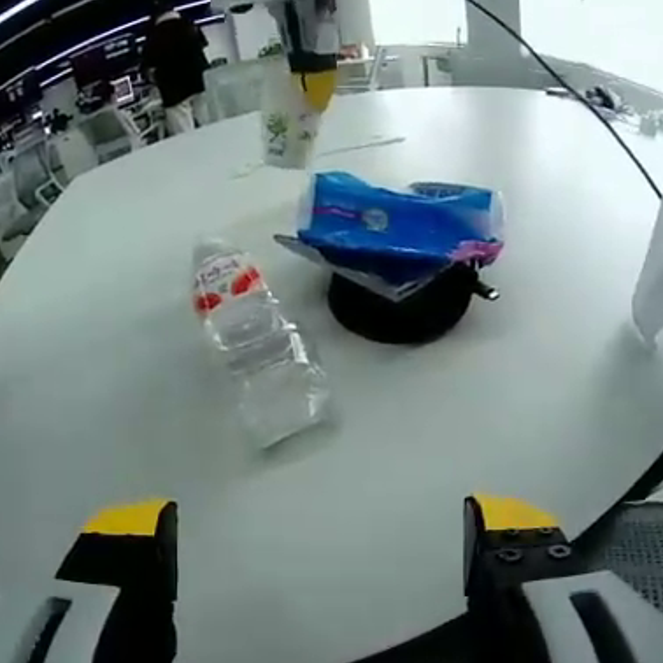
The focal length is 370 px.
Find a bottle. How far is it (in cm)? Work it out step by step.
Position in the image: (260, 344)
Opposite edges: (217, 351), (289, 320)
Apparent span = √((289 − 217)² + (351 − 320)²) = 78 px
Real span ≈ 4.4 cm
Distance = focal length × real span / apparent span = 370 × 4.4 / 78 = 20.9 cm
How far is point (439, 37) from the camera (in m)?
2.524
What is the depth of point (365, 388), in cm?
21.9
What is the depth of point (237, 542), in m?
0.162
